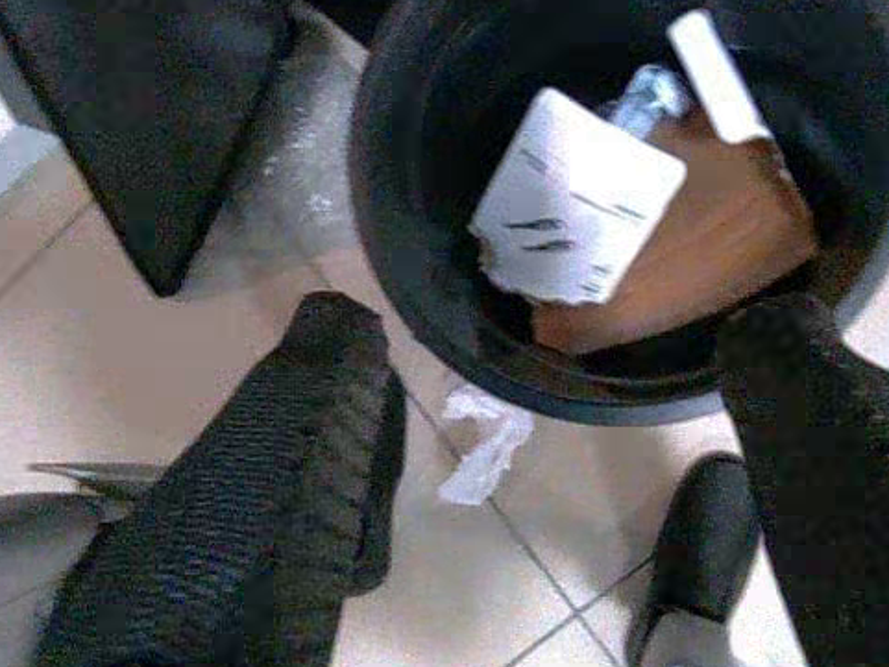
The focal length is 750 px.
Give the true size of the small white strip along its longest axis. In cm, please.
8
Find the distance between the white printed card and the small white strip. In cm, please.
10
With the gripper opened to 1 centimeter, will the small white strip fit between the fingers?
No
